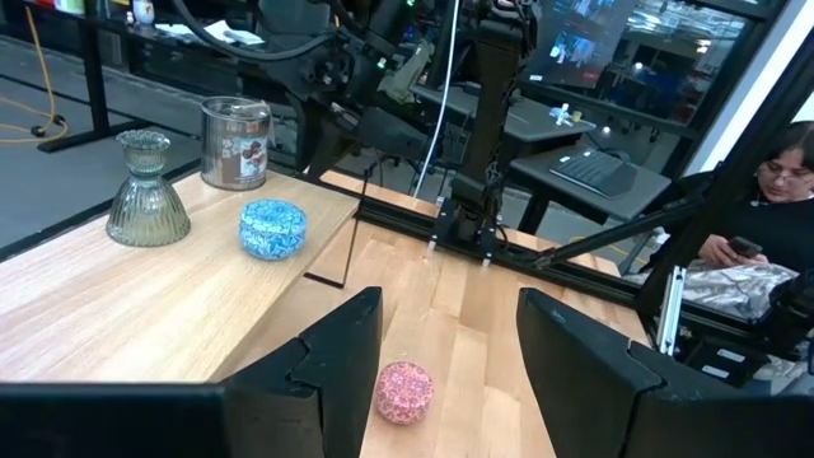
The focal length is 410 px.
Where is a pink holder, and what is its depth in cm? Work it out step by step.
Position in the image: (402, 395)
Opposite edges: (393, 423), (413, 363)
Apparent size = √((413 − 393)² + (423 − 363)²) = 63 px
True size ≈ 6.5 cm
Distance = focal length × true size ÷ apparent size = 410 × 6.5 ÷ 63 = 42.3 cm
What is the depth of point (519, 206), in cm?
225.0
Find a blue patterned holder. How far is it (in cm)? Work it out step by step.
Position in the image: (272, 218)
Opposite edges: (239, 230), (305, 230)
Apparent size = 305 − 239 = 66 px
True size ≈ 6.0 cm
Distance = focal length × true size ÷ apparent size = 410 × 6.0 ÷ 66 = 37.3 cm
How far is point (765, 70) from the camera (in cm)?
292.4
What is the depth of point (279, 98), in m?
2.188
